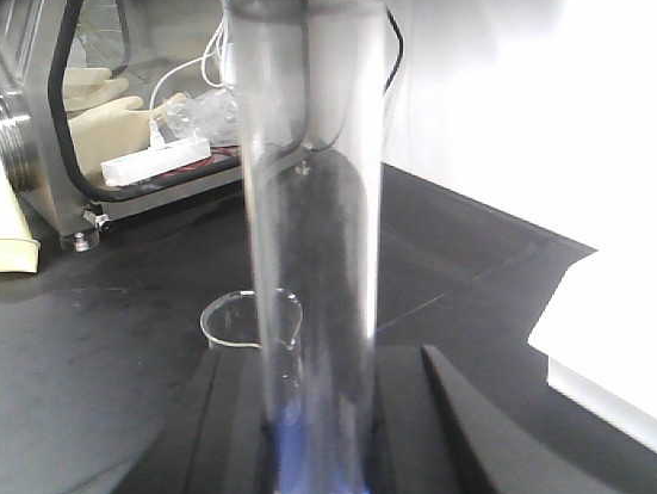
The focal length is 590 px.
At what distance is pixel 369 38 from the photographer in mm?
81

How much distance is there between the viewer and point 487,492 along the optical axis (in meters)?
0.072

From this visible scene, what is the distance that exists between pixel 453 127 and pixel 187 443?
0.865 metres

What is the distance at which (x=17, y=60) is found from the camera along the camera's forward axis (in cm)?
70.8

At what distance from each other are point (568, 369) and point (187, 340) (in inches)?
15.07

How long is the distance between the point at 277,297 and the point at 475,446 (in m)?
0.035

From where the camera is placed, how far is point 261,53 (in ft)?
0.259

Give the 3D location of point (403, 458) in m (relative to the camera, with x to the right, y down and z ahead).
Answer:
(0.011, 0.030, 0.084)

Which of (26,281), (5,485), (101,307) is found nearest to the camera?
(5,485)

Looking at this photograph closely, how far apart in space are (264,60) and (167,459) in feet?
0.185

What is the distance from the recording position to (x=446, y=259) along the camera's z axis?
0.789m

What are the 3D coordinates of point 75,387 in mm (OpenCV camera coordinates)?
(-250, 139, 585)

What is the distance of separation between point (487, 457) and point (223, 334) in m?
0.462

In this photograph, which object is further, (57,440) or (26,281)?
(26,281)

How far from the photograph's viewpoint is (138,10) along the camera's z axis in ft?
2.790

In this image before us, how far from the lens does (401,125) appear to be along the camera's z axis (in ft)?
3.242

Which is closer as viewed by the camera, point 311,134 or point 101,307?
point 311,134

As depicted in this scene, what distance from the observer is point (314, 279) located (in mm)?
89

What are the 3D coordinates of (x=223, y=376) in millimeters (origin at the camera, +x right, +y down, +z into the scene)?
(-18, 23, 103)

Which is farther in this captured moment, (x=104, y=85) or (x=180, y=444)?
(x=104, y=85)

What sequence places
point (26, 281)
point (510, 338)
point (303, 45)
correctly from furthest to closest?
1. point (26, 281)
2. point (510, 338)
3. point (303, 45)

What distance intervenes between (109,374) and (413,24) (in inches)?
26.01

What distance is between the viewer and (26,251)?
0.761 m
